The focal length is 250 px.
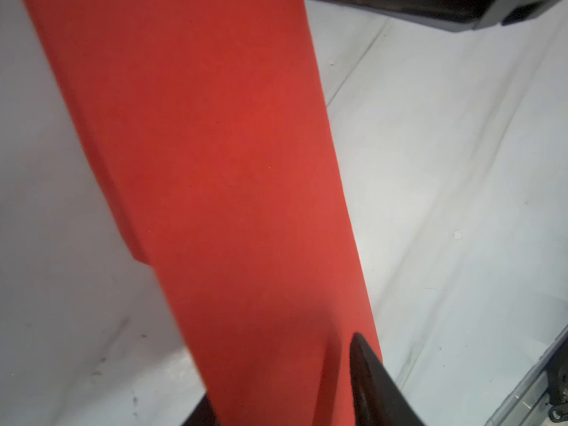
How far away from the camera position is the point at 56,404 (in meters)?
0.101

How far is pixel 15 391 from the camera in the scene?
96 mm

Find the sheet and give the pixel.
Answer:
[222,166]

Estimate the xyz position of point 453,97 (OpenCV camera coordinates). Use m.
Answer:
(0.113, -0.072, 0.154)

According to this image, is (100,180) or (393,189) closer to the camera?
(100,180)

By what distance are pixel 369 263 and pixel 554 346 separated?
0.929 ft

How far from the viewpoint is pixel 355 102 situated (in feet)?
0.424

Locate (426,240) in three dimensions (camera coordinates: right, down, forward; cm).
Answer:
(9.7, 1.7, 15.9)

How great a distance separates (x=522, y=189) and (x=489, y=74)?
0.320 feet

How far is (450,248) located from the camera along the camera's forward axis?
0.554 ft

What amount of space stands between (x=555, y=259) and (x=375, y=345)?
9.22 inches

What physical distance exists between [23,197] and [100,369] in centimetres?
6.6

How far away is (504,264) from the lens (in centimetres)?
19.5

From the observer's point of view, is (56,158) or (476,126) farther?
(476,126)

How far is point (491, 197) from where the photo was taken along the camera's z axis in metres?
0.179

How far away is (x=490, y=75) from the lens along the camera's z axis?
0.164 meters

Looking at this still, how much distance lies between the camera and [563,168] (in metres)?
0.213

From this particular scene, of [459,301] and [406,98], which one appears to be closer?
[406,98]
